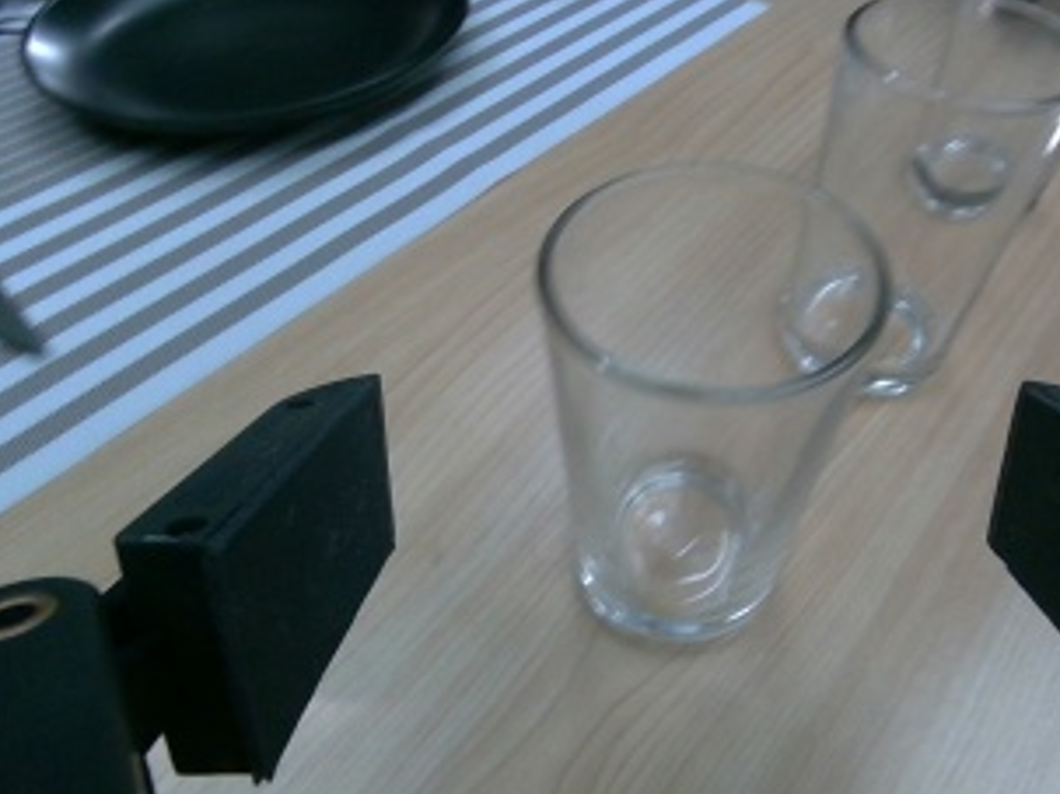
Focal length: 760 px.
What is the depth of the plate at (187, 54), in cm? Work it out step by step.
Real size ≈ 19.9 cm
Edge pixels: (22, 55), (442, 55)
Size in the image = 442 − 22 = 420 px
Depth = focal length × real size / size in the image = 760 × 19.9 / 420 = 36.0 cm
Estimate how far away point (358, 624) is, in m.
0.21
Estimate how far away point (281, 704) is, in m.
0.07
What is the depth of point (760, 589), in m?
0.19
